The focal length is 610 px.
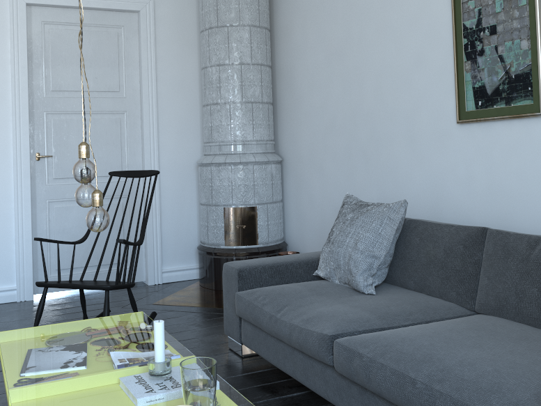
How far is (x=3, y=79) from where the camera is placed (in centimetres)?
468

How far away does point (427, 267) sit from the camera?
3039 mm

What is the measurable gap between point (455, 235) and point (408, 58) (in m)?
1.27

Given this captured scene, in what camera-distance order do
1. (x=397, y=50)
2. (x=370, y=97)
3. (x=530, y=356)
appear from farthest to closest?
(x=370, y=97), (x=397, y=50), (x=530, y=356)

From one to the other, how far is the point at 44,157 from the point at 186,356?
5.81 meters

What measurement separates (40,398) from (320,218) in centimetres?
567

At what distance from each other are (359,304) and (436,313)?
0.34 metres

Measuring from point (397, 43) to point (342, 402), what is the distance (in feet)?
7.35

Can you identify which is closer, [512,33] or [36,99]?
[512,33]

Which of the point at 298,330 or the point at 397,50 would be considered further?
the point at 397,50

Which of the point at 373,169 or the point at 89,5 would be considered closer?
the point at 373,169

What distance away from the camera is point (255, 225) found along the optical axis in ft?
16.3

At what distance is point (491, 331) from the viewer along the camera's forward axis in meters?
2.41

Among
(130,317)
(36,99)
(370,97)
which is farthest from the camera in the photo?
(130,317)

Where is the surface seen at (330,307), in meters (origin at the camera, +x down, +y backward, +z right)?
(0.47, -2.85, 0.27)

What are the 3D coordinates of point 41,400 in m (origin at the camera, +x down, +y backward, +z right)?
(2.63, -8.49, -3.08)

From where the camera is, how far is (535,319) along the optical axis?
8.16 ft

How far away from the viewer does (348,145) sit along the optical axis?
4341 millimetres

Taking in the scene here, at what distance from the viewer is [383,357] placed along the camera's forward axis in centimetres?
222

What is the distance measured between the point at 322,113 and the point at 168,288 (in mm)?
1932

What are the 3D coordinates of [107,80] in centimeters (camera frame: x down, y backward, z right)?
(-104, -509, -138)

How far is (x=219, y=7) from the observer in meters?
4.87

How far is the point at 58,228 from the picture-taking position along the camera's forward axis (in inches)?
197
